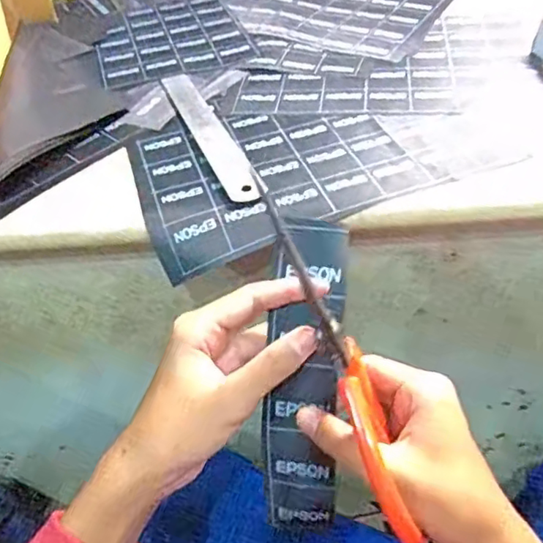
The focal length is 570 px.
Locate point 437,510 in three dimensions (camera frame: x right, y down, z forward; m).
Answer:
(0.083, 0.119, 0.283)

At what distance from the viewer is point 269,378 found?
0.309 meters

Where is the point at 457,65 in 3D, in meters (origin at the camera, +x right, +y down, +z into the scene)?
(0.180, -0.200, 0.552)

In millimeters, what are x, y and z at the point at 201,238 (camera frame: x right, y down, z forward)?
(-51, -25, 420)

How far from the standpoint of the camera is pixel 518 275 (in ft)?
1.613

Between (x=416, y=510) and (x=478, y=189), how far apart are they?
23.4 cm

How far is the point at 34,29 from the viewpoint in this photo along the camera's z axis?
0.600 m

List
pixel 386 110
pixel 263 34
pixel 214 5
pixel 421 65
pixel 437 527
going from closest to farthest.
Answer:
pixel 437 527
pixel 386 110
pixel 421 65
pixel 263 34
pixel 214 5

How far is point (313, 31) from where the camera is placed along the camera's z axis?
0.634 meters

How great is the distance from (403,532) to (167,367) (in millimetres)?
146

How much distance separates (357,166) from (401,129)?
62 mm

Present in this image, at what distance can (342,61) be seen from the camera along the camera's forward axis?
578 mm

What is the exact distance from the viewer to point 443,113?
49.7 centimetres

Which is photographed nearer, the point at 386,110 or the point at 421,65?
the point at 386,110

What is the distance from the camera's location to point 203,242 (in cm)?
41.8

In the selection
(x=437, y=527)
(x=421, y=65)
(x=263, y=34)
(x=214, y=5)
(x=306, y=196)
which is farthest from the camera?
(x=214, y=5)

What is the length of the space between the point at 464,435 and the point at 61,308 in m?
0.381

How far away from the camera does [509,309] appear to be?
0.535m

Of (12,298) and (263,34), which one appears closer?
(12,298)

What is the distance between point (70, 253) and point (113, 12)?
0.404 m

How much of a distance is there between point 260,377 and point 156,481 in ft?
0.254

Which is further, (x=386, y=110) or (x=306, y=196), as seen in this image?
(x=386, y=110)

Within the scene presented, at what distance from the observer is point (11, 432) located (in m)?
0.748
